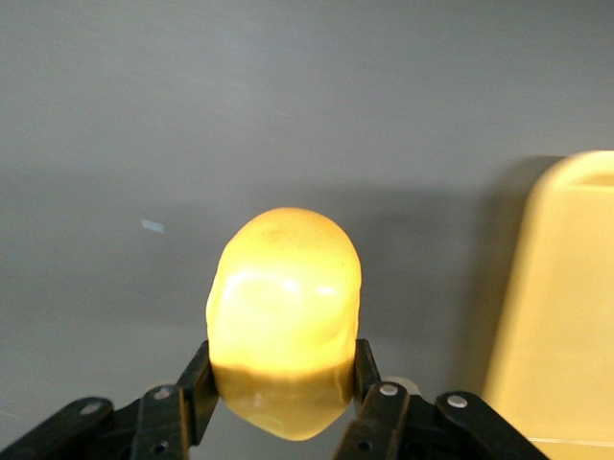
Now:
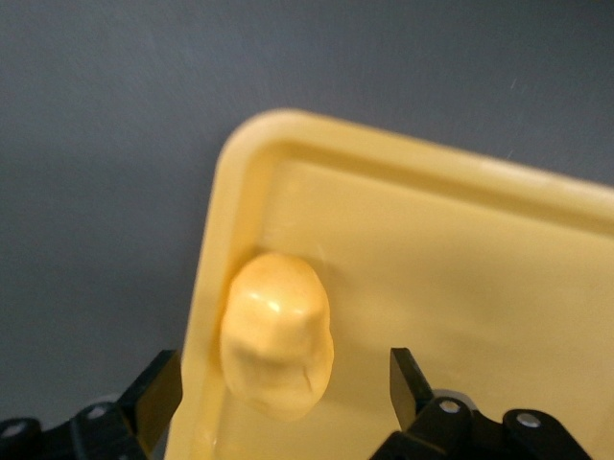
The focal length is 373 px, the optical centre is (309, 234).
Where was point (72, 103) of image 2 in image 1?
[371, 174]
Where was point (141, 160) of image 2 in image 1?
[431, 210]
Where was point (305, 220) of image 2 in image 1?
[574, 237]
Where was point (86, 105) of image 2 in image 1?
[384, 174]
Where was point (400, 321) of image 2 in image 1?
out of view
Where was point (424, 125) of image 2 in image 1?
out of view
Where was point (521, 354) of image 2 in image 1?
out of view
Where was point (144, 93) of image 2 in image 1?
[434, 156]
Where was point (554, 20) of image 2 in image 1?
out of view
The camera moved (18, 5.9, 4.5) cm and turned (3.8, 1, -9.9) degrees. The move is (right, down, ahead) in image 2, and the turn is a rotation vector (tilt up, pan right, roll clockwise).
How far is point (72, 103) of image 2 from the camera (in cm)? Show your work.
Match in image 1: (371, 174)
Lens distortion: small
With the camera's turn undone = (371, 174) rotated by (-3.8, -1, 9.9) degrees = (371, 210)
Disparity in x = 371 - 72 = 299 px
Pixels from centre = 371 - 309 = 62 px
Depth = (focal length * move right - pixels from centre * move ahead) / disparity = (373 * 18 - 62 * 4.5) / 299 = (6714 - 279) / 299 = 6435 / 299 = 21.5 cm
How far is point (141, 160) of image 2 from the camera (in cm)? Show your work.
Match in image 1: (431, 210)
Lens distortion: small
With the camera's turn undone = (431, 210) rotated by (-3.8, -1, 9.9) degrees = (424, 255)
Disparity in x = 424 - 141 = 283 px
Pixels from centre = 424 - 309 = 115 px
Depth = (focal length * move right - pixels from centre * move ahead) / disparity = (373 * 18 - 115 * 4.5) / 283 = (6714 - 517.5) / 283 = 6196.5 / 283 = 21.9 cm
